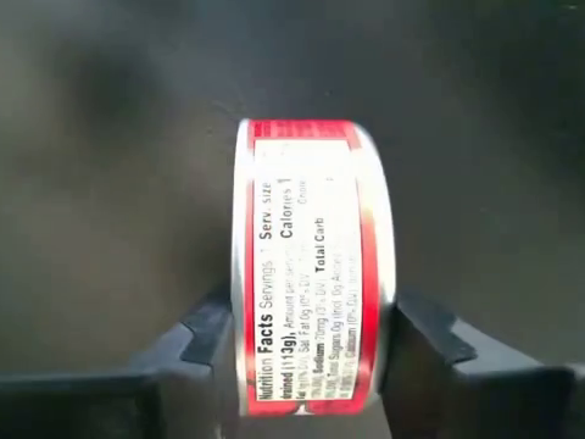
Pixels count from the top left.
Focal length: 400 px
Does the spot at pixel (496, 311) fall at a range of less than 80 mm from the camera?
No.
Say the depth of the red-labelled can at (305, 264). Answer in a sentence.
It's about 82 mm away.
distance from camera to the spot at pixel (446, 165)? Tell me briefly.
About 179 mm from the camera.
Estimate how far the spot at pixel (446, 165) lies from the red-labelled can at (305, 264) in the physical scene. Answer in a sentence.
That's roughly 122 mm.
Is the gap between the camera and the spot at pixel (222, 122) smaller than 370 mm?
Yes.
Does the camera see the spot at pixel (29, 183) at a greater distance than the spot at pixel (391, 299)?
Yes.
depth from camera for the spot at pixel (552, 28)
Tell me briefly.
180 mm.
What's the depth to the spot at pixel (471, 210)? Answer in a sentence.
That's 180 mm.
